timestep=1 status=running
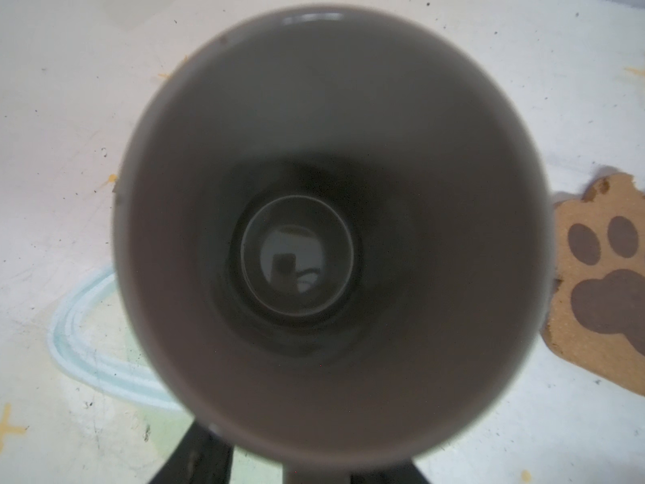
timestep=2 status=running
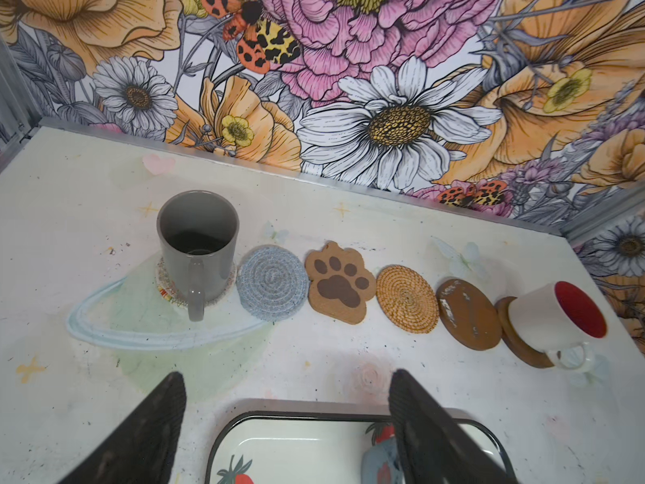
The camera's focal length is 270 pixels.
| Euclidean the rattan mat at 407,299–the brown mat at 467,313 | 100 mm |
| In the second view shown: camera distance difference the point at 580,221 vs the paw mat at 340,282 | 321 mm |
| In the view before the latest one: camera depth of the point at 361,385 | 71 mm |
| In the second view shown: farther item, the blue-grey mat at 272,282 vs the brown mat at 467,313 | the brown mat |
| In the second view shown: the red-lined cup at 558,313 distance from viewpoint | 432 mm |
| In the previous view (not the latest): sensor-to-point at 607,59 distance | 218 mm |
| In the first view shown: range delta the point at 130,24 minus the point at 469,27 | -39 mm |
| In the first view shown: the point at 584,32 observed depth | 218 mm |
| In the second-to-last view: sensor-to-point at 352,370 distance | 82 mm |
